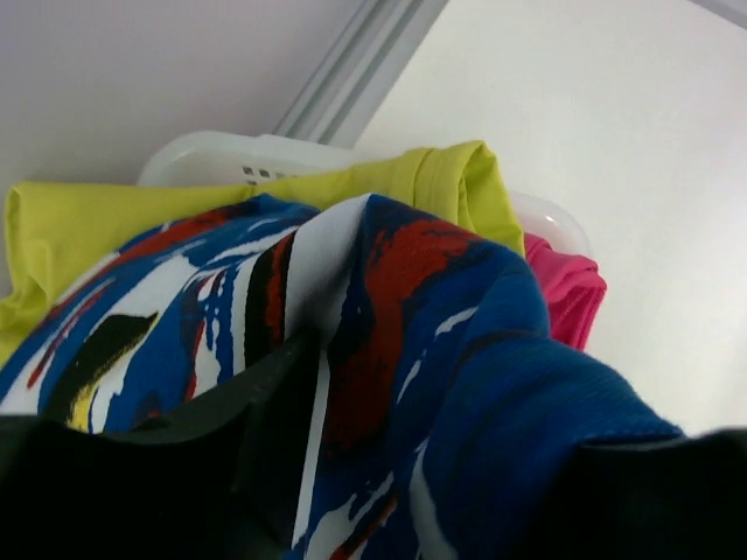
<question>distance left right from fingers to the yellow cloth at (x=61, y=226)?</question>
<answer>left by 15 cm</answer>
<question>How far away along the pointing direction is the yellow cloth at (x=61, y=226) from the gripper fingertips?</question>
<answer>7 cm</answer>
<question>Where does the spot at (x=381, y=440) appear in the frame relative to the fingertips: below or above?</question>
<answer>below</answer>
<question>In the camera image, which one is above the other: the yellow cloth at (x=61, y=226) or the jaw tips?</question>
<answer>the yellow cloth at (x=61, y=226)</answer>
